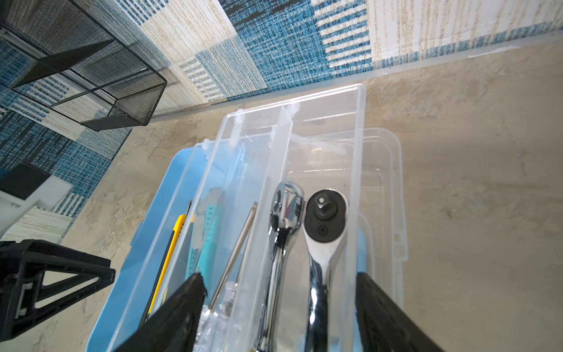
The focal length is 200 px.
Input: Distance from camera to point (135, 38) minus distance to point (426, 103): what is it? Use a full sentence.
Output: Taking point (426, 103) as the reference, point (135, 38) is farther away by 0.201 metres.
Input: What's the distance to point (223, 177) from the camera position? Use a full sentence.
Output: Point (223, 177) sits 0.187 metres from the camera.
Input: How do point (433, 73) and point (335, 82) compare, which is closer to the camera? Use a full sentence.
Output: Comparing how far point (433, 73) and point (335, 82) are from the camera, the nearer is point (433, 73).
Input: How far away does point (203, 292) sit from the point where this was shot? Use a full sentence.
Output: From where the picture was taken, point (203, 292) is about 0.096 metres away.
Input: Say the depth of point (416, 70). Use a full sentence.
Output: The camera is separated from point (416, 70) by 0.265 metres.
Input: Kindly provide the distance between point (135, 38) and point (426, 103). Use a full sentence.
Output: As the crow flies, point (135, 38) to point (426, 103) is 0.572 metres.
